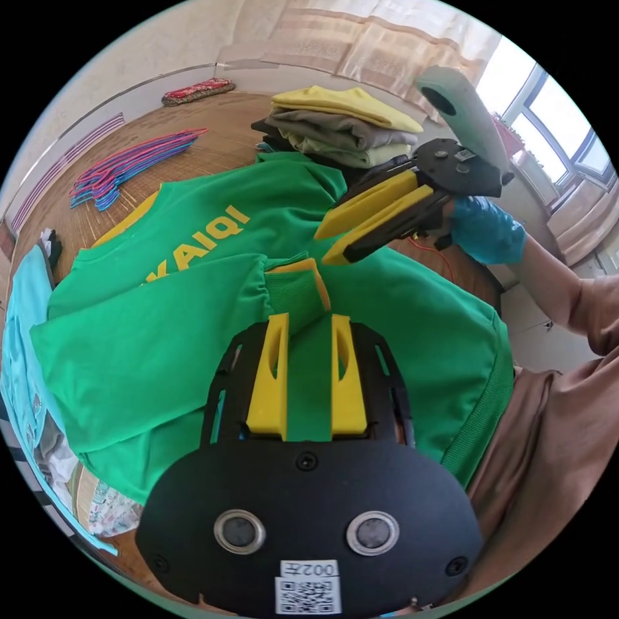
> Find the distance between point (221, 242) and point (446, 187). Use cm. Tell me briefly.
Roughly 29.5 centimeters in a straight line.
> How much is the distance from point (320, 311) to point (393, 215)? Use cm. Answer in a sentence.
The distance is about 13.7 centimeters.
> Estimate, in the real 3D scene, the distance from point (176, 248) to point (459, 369). Use cm. Tell me briefly.
Around 43.9 centimeters, point to point.
